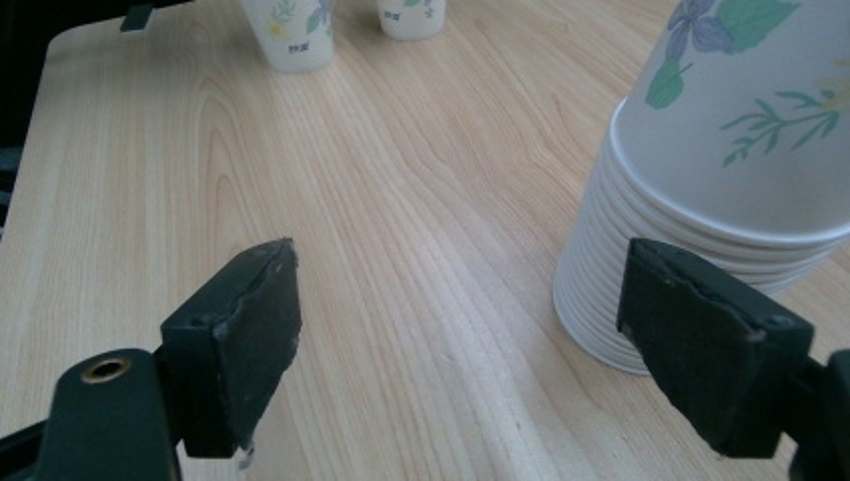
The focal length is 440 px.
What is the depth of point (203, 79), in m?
0.337
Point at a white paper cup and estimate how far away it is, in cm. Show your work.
Pixel: (291, 23)
Endpoints: (257, 37), (331, 37)
Size in the image = 331 - 257 = 74 px
Physical size: about 5.3 cm
Distance from the camera = focal length * physical size / size in the image = 440 * 5.3 / 74 = 31.5 cm
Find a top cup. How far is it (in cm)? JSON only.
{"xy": [732, 139], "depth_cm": 9.9}
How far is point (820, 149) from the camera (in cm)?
9.3
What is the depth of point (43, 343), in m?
0.208
